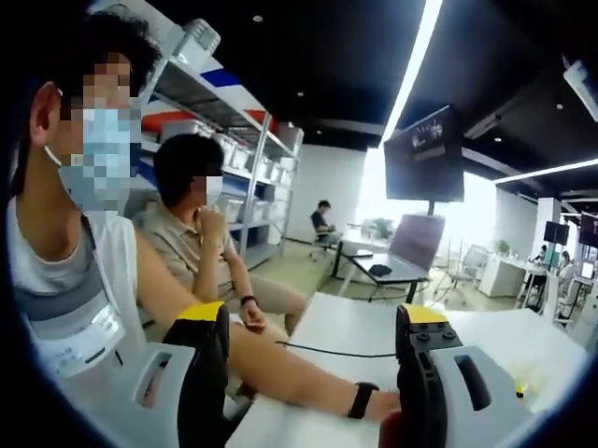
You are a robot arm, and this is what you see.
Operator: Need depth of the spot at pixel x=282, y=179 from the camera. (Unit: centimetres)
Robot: Somewhere near 296.4 cm.
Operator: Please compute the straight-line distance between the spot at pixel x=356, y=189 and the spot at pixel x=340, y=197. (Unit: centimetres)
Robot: 41.9 cm or so.
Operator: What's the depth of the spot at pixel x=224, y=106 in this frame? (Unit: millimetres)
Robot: 1463 mm from the camera.
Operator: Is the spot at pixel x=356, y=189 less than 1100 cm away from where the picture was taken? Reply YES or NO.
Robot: YES.
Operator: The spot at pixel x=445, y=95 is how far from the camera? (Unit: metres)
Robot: Estimated at 2.007 m.
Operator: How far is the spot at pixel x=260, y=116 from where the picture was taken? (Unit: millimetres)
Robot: Around 2494 mm.
